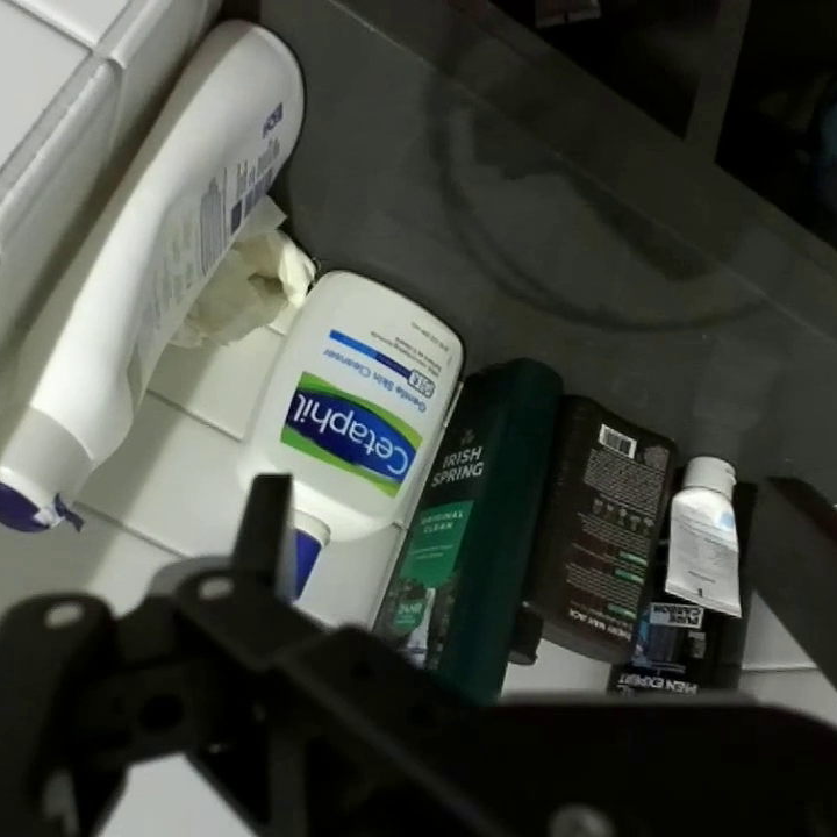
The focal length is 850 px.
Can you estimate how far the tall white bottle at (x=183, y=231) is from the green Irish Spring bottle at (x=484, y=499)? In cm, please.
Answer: 21.4 cm
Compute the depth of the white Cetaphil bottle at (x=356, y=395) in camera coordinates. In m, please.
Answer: 0.445 m
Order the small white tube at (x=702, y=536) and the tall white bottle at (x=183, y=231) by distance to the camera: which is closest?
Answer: the tall white bottle
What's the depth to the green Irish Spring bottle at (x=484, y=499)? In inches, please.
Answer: 17.9 in
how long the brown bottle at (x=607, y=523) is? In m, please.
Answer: 0.137 m
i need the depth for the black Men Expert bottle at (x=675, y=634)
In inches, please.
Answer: 18.8 in
